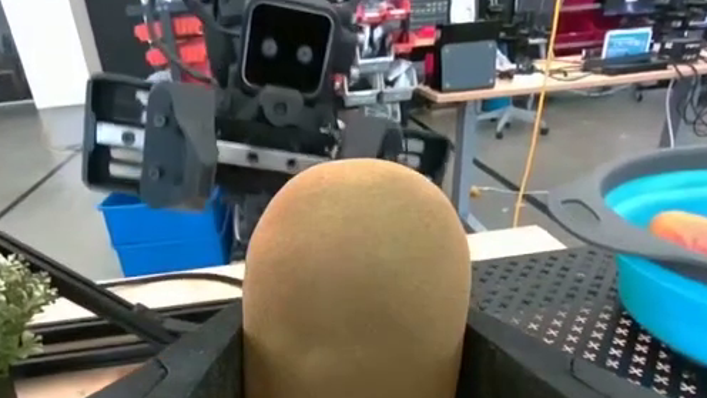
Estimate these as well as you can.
Q1. what's the side-to-side gap from the fingers to the bowl at (682, 320)
Reply in plain English.
A1. 18.6 cm right, roughly.

Q2. In the gripper's camera frame: up or down to point at the bowl at (682, 320)? Reply in plain English.
A2. Shift down, then it points at the bowl at (682, 320).

Q3. how far in front of the tool tip is the bowl at (682, 320), along the approach
Reply in plain English.
A3. 10.8 cm.

